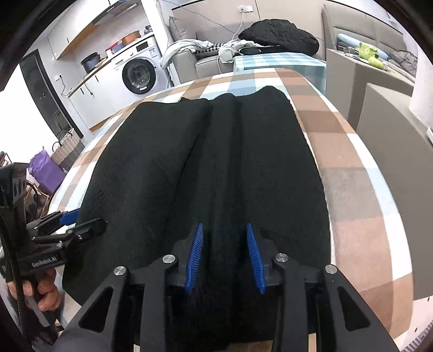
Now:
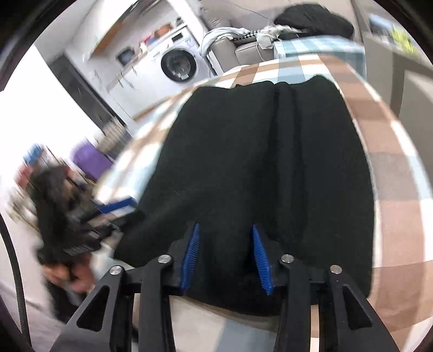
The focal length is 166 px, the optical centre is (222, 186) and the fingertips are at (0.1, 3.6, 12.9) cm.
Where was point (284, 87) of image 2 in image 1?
[228, 99]
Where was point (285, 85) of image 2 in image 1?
[230, 97]
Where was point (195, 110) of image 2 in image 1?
[137, 123]
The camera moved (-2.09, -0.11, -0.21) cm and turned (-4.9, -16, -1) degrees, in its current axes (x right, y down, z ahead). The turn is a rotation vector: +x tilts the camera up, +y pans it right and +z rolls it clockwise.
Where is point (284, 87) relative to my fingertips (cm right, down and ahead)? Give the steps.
Same point in image 1: (228, 99)
Lens distortion: too large to triangulate
Depth by eye ≈ 22.0 cm
Right of the camera ≈ 10.0 cm
Down from the camera ≈ -16.1 cm
Offset = (right, down, depth) − fingertips = (10.0, -16.1, 22.0) − (0.1, 3.6, 12.9) = (9.9, -19.7, 9.1) cm
Between the fingers? no
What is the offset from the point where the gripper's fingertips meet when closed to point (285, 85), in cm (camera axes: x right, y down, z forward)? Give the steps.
Same point in image 1: (230, 97)
Lens distortion: too large to triangulate
Depth by eye ≈ 22.4 cm
Right of the camera ≈ 10.5 cm
Down from the camera ≈ -16.8 cm
Offset = (right, down, depth) − fingertips = (10.5, -16.8, 22.4) − (0.1, 3.6, 12.9) = (10.4, -20.4, 9.5) cm
Between the fingers? no
